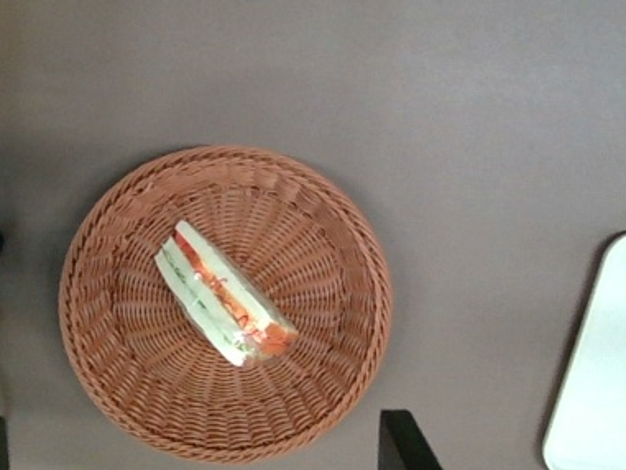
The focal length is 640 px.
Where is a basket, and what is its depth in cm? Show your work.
Position in the image: (115, 350)
Opposite edges: (60, 288), (390, 321)
Apparent size = √((390 - 60)² + (321 - 288)²) = 332 px
True size ≈ 29.4 cm
Distance = focal length · true size / apparent size = 640 · 29.4 / 332 = 56.7 cm
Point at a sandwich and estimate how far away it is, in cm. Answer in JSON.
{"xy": [219, 293], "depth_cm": 52.2}
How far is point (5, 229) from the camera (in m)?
0.607
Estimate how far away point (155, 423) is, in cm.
59.4
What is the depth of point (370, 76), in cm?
58.3
